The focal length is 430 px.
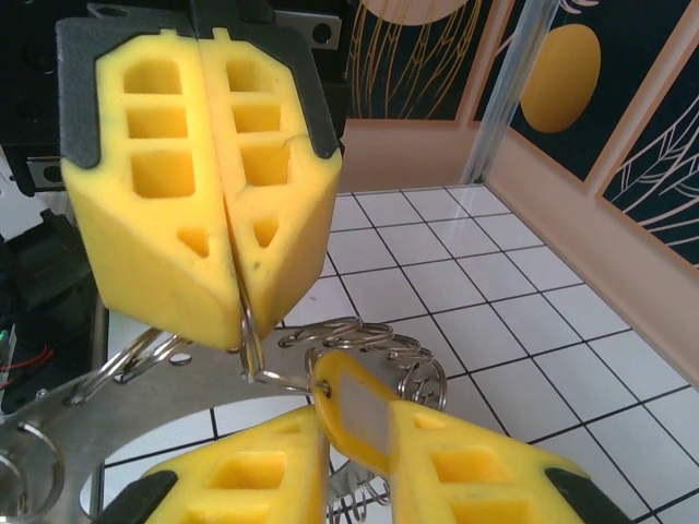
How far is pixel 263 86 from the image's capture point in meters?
0.096

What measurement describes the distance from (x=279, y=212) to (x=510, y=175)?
2.955 feet

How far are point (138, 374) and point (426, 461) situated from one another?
0.204 feet

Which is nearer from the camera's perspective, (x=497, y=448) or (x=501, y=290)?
(x=497, y=448)

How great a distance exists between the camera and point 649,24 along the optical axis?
60.8 cm

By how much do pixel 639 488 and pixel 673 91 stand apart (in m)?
0.516

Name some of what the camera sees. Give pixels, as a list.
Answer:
- single keyring (98, 378)

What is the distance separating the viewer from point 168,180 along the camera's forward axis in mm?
81

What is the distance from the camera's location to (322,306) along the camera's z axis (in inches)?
22.75

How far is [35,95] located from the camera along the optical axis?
109mm

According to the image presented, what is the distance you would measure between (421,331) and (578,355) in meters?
0.220

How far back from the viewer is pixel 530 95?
0.816 m

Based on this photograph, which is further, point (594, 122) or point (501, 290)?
point (594, 122)

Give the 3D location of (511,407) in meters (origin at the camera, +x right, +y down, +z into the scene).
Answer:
(0.191, 0.166, 0.503)

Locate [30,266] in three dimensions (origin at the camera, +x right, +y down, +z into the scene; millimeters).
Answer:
(-285, 0, 381)

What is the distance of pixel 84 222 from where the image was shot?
74 millimetres

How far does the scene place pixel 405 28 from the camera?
0.711 m

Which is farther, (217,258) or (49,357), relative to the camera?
(49,357)
